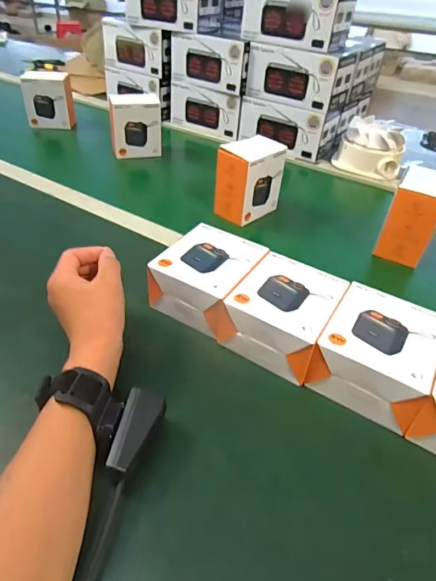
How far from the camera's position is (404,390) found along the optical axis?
34.6 cm

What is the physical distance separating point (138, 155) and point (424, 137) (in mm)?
728

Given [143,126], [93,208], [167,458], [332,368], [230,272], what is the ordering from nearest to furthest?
[167,458]
[332,368]
[230,272]
[93,208]
[143,126]

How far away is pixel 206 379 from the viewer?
404mm

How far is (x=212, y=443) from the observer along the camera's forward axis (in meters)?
0.353

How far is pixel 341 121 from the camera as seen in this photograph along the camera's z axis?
91.2cm

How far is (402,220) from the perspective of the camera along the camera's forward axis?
0.564 m

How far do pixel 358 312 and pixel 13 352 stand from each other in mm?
358

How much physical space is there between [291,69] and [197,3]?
23.8 cm

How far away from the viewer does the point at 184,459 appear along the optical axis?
336mm

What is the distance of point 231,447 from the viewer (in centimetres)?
35.1

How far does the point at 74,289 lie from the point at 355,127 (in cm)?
67.8

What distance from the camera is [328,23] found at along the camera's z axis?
72.0 cm

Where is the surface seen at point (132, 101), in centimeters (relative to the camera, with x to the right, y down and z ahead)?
(-16.7, -36.8, 76.8)

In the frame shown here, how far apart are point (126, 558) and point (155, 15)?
38.16 inches

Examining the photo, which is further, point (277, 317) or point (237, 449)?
point (277, 317)

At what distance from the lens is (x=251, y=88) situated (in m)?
0.845

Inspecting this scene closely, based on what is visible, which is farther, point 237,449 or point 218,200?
point 218,200

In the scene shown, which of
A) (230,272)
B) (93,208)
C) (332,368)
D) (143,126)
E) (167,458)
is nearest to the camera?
(167,458)

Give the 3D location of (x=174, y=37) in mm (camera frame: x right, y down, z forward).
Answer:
(-95, -555, 862)

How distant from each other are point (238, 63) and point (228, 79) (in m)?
0.040

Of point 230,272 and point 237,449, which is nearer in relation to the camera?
point 237,449

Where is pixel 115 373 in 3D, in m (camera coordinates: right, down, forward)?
(-0.091, 0.074, 0.355)
